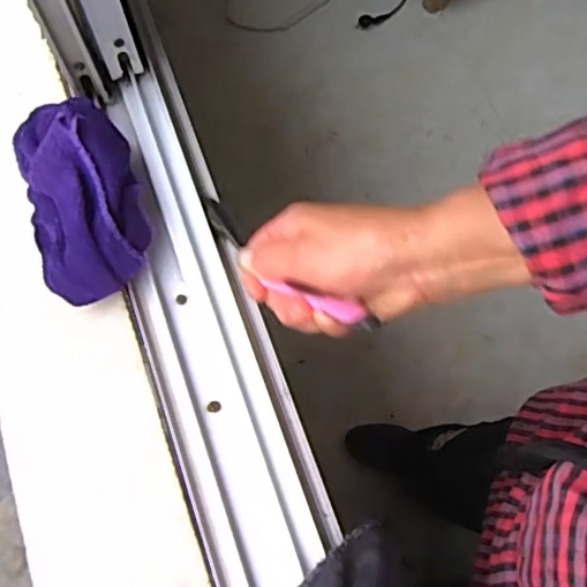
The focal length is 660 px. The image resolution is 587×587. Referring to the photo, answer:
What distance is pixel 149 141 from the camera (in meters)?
0.48

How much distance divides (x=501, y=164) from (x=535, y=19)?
1.55 metres

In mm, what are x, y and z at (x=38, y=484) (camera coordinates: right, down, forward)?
(-152, 115, 397)

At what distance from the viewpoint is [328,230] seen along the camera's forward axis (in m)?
0.37

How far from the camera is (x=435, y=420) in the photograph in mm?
1369

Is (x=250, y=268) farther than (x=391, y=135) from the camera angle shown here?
No

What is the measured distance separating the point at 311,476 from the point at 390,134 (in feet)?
4.38

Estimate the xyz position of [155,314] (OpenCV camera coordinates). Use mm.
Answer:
(-91, 14, 436)

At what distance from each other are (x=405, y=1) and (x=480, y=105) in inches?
14.60

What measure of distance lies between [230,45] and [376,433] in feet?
3.40

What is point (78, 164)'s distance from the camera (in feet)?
1.39

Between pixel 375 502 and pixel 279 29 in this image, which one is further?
pixel 279 29

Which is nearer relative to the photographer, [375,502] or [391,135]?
[375,502]

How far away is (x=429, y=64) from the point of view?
1678 mm

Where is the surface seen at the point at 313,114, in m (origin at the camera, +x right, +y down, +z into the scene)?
(0.049, -0.439, 1.627)

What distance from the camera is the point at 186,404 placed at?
41.5 centimetres

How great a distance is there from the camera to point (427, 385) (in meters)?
1.38

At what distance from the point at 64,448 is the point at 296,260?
0.609 ft

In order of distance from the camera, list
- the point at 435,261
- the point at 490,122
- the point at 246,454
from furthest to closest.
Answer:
the point at 490,122
the point at 246,454
the point at 435,261

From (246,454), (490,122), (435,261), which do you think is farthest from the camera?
(490,122)

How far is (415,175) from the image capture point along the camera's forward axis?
1.58m

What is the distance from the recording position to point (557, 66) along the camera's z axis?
5.169ft

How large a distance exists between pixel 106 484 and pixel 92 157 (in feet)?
0.67
